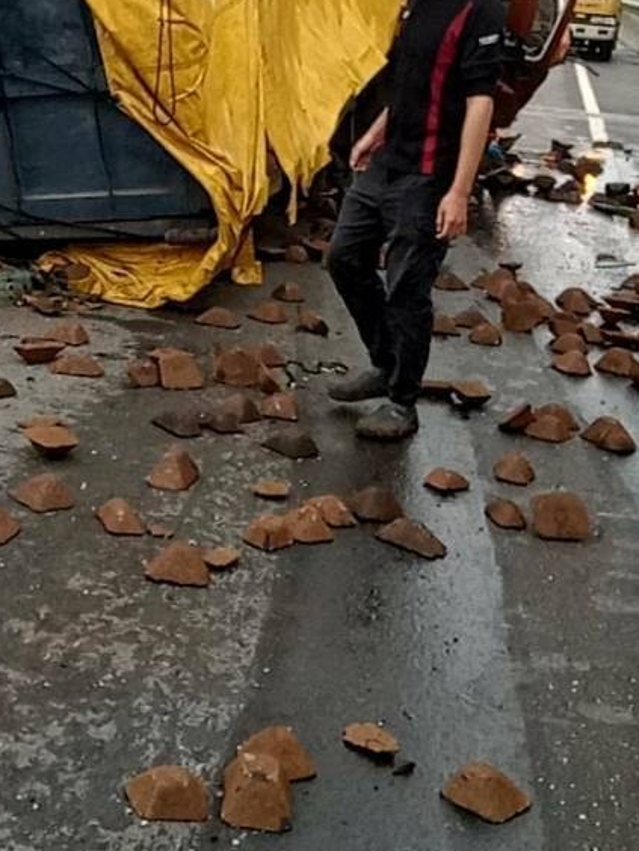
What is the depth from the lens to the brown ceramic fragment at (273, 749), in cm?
256.4
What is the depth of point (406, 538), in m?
3.570
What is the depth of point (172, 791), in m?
2.414
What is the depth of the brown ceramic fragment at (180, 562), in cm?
328.3
